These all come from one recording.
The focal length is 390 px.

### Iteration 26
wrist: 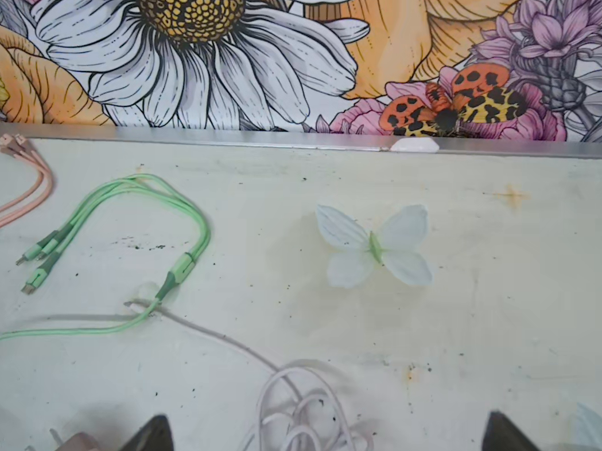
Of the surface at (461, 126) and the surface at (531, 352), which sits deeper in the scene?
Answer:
The surface at (461, 126)
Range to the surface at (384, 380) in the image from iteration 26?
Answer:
Roughly 10.9 in
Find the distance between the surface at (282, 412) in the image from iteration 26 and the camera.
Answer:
Roughly 10.6 in

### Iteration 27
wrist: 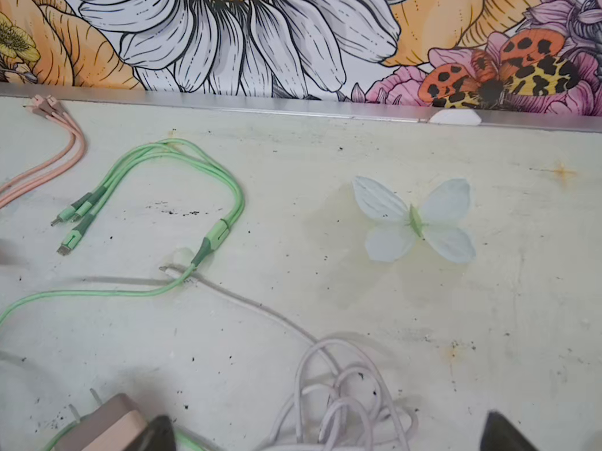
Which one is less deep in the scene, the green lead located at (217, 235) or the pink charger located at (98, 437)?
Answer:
The pink charger
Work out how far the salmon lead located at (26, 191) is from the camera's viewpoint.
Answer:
Roughly 14.7 in
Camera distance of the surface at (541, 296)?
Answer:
Roughly 11.0 in
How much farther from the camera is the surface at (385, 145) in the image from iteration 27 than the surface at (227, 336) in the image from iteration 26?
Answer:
2.5 in

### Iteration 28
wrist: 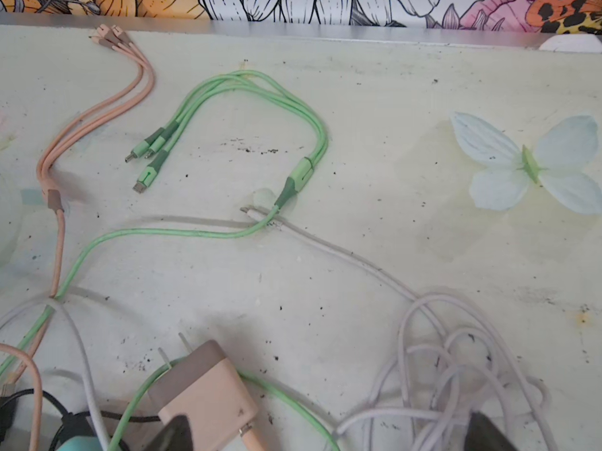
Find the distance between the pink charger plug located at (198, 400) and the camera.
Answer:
Roughly 8.1 in
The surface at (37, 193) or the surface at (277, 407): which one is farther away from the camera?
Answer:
The surface at (37, 193)
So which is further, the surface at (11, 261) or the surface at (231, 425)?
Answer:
The surface at (11, 261)
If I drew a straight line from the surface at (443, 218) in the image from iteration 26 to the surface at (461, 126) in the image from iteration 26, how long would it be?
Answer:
Roughly 5.2 in
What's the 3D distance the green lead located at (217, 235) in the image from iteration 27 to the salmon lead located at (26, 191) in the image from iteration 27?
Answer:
Roughly 7.7 in
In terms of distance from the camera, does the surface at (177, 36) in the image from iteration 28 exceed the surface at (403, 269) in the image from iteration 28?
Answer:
Yes
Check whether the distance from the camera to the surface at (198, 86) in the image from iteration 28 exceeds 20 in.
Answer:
No
